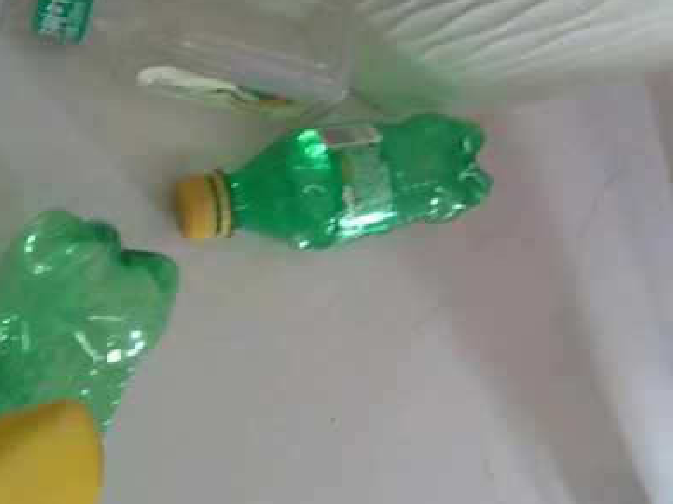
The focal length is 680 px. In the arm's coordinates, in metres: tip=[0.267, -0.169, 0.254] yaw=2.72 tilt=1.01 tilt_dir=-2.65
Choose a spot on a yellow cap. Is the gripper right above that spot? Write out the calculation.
Yellow cap: pixel (204, 207)
Going straight down, the gripper lands at: (15, 403)
Offset right in the picture ≈ 0.057 m
Offset up in the picture ≈ 0.081 m
Picture right, in the arm's axes = (cos(yaw), sin(yaw)) = (cos(2.72), sin(2.72)) = (-0.912, 0.409)
Picture up, in the arm's axes = (-sin(yaw), cos(yaw)) = (-0.409, -0.912)
Move = offset right × picture right + offset up × picture up = 0.057 × (-0.912, 0.409) + 0.081 × (-0.409, -0.912) = (-0.085, -0.051) m
Goal = tip + move = (0.267, -0.169) + (-0.085, -0.051) = (0.182, -0.220) m
Length of the move = √((-0.085)² + (-0.051)²) = 0.099 m
Lined up (within 0.02 m)? 0.099 ≥ 0.02, so no
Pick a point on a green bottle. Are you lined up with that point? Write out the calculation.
Green bottle: pixel (323, 187)
Going straight down, the gripper lands at: (15, 403)
Offset right in the picture ≈ 0.102 m
Offset up in the picture ≈ 0.094 m
Picture right, in the arm's axes = (cos(yaw), sin(yaw)) = (cos(2.72), sin(2.72)) = (-0.912, 0.409)
Picture up, in the arm's axes = (-sin(yaw), cos(yaw)) = (-0.409, -0.912)
Move = offset right × picture right + offset up × picture up = 0.102 × (-0.912, 0.409) + 0.094 × (-0.409, -0.912) = (-0.131, -0.044) m
Goal = tip + move = (0.267, -0.169) + (-0.131, -0.044) = (0.136, -0.213) m
Length of the move = √((-0.131)² + (-0.044)²) = 0.138 m
Lined up (within 0.02 m)? 0.138 ≥ 0.02, so no
